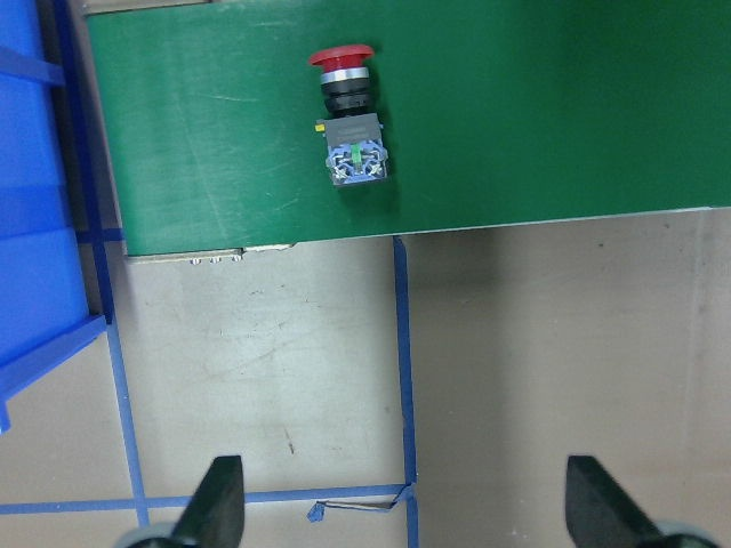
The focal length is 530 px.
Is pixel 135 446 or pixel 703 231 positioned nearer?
pixel 703 231

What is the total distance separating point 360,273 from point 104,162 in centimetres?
21.5

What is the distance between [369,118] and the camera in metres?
0.323

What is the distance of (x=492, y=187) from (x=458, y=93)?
6.3 centimetres

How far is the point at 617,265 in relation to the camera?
0.425 m

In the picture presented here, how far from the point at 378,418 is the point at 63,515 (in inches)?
11.62

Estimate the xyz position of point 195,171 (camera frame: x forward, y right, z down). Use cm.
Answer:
(34.1, -11.1, -6.7)

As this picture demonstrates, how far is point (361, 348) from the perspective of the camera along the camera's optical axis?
0.439 meters

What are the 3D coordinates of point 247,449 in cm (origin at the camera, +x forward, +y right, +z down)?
(45.7, -10.5, 14.9)

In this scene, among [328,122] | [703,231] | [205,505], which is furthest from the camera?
[703,231]

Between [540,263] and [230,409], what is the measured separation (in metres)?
0.285

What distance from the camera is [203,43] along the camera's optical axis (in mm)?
325

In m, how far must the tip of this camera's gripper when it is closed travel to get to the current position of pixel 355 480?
0.327

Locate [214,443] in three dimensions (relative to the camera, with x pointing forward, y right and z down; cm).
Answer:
(45.6, -13.3, 14.4)

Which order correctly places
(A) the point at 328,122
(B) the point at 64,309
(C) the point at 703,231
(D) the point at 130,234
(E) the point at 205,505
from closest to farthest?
(E) the point at 205,505 → (A) the point at 328,122 → (D) the point at 130,234 → (B) the point at 64,309 → (C) the point at 703,231

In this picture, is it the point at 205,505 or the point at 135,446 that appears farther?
the point at 135,446

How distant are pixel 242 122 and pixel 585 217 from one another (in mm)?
229

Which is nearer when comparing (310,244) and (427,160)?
(427,160)

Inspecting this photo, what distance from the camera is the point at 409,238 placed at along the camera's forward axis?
0.420 metres

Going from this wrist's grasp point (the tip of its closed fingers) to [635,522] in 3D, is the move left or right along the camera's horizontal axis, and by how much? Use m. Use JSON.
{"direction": "right", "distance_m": 0.044}

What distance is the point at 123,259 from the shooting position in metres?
0.424

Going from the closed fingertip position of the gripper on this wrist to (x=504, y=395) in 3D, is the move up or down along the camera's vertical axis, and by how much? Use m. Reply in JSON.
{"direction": "down", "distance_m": 0.044}

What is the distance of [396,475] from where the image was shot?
0.462 meters

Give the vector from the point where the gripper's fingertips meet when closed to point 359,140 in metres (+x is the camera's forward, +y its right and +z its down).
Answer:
(0.162, -0.018, -0.140)

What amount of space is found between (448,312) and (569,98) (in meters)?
0.183

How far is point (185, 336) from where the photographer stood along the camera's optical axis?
437mm

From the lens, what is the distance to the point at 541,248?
0.422 m
